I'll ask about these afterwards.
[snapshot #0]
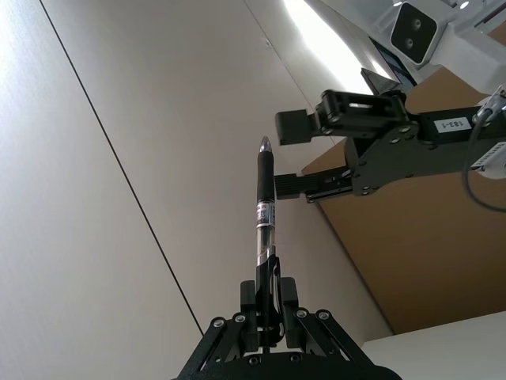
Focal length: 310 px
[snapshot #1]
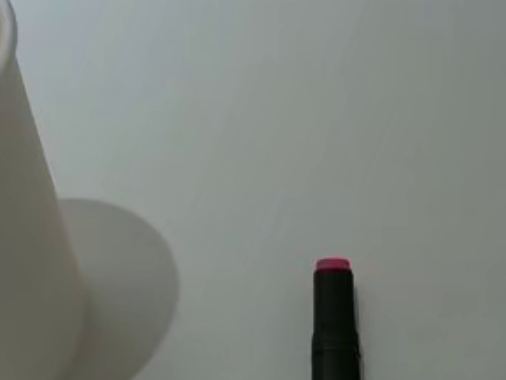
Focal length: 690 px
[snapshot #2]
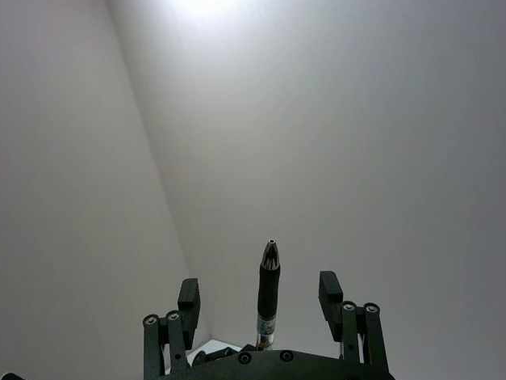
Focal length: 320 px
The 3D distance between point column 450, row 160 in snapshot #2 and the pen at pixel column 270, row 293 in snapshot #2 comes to 38.8 cm.
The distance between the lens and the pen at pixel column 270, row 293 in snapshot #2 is 17.9 cm.
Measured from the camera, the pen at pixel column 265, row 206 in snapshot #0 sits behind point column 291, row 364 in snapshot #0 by 7.8 cm.
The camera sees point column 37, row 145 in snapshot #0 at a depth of 52.1 cm.
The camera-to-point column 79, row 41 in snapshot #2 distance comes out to 74.5 cm.
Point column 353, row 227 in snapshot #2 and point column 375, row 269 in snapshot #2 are 8.3 cm apart.
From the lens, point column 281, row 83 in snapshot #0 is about 129.2 cm away.
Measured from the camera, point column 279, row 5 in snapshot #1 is 36.6 cm away.
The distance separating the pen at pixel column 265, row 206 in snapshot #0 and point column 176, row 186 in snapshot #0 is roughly 49.9 cm.
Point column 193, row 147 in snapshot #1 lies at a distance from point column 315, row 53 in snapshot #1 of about 8.1 cm.
